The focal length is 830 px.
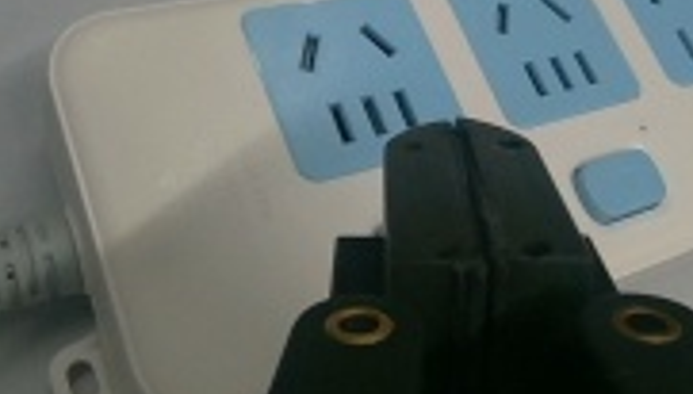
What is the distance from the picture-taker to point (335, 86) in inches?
5.70

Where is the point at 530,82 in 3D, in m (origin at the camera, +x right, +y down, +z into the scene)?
(0.035, -0.022, 0.157)

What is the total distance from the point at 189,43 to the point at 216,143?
0.74 inches

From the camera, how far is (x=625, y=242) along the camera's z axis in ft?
0.493

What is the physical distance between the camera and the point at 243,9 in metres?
0.146

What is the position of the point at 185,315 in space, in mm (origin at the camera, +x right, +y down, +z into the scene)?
(-23, 17, 123)

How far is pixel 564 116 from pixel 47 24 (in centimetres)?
10.3

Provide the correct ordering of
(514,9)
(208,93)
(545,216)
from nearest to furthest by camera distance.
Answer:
(545,216), (208,93), (514,9)

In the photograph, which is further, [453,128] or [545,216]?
[453,128]

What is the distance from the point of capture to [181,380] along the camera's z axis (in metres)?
0.120

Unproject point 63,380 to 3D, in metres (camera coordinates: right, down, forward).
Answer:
(-0.045, 0.029, 0.137)

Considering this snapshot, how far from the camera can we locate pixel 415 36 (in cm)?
15.4

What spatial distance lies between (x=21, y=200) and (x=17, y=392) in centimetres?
3.4

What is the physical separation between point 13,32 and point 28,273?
58mm

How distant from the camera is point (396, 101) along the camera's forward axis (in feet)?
0.484

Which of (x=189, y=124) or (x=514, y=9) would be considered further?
(x=514, y=9)

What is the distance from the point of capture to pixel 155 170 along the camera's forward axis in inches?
5.13

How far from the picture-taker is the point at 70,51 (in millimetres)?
134

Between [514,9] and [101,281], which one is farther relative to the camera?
[514,9]

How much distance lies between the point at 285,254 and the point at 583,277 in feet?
0.198

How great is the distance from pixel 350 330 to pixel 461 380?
0.014m

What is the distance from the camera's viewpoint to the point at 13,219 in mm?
150

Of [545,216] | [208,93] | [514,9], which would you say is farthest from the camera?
[514,9]
